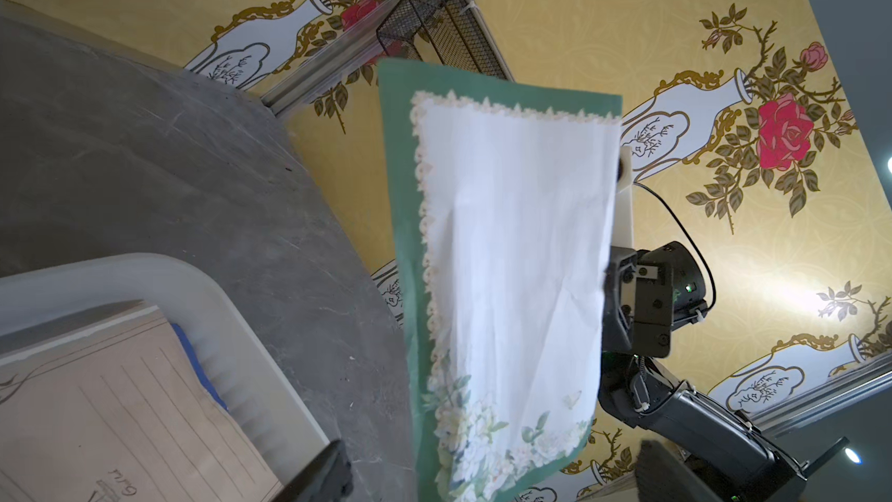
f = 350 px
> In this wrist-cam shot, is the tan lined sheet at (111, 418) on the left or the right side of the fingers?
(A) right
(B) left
(B) left
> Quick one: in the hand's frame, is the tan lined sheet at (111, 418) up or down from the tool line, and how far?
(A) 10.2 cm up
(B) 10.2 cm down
(B) 10.2 cm down
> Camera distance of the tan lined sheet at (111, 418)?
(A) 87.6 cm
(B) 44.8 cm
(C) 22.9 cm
(C) 22.9 cm
